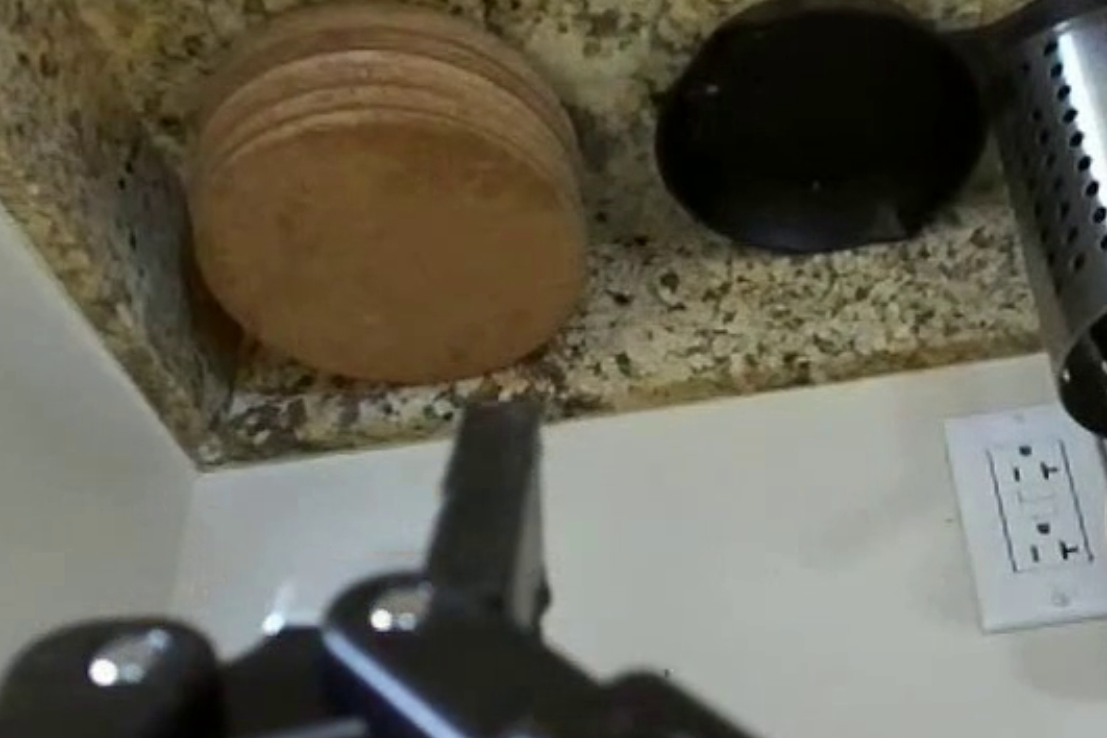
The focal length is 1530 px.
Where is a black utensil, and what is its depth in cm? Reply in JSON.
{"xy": [818, 113], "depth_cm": 72.5}
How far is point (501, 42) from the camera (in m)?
0.710
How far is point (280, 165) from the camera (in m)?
0.668
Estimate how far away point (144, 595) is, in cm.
73.0
